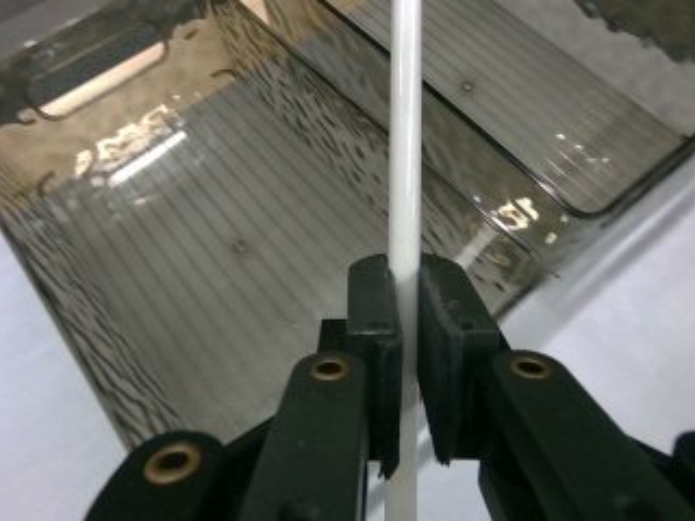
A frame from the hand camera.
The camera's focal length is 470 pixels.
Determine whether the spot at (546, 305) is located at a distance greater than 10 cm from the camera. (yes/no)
Yes.
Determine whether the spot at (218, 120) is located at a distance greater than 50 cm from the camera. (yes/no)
No.
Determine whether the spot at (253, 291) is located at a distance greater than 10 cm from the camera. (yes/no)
Yes.
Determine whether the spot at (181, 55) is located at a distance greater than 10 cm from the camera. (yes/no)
Yes.
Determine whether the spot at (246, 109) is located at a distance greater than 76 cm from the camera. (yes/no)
No.
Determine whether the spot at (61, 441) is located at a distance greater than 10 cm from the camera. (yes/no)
Yes.
